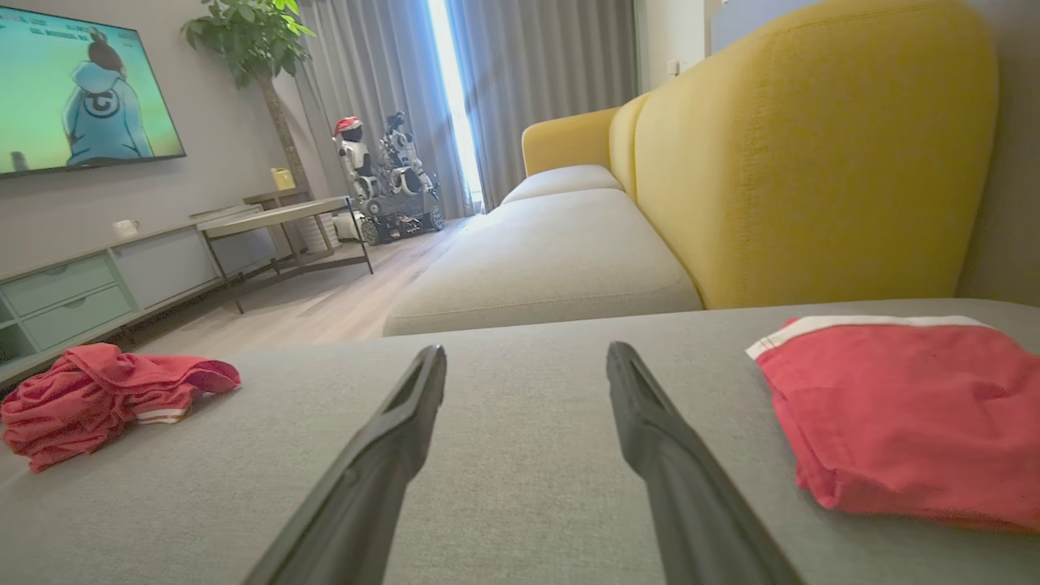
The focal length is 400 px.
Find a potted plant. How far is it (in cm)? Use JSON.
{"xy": [250, 31], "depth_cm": 269.2}
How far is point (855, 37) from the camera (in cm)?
41.8
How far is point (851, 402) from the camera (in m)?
0.21
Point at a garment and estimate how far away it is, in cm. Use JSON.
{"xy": [106, 387], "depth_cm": 37.6}
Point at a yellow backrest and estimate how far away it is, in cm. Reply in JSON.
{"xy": [814, 140], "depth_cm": 45.7}
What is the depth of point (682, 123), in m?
0.72
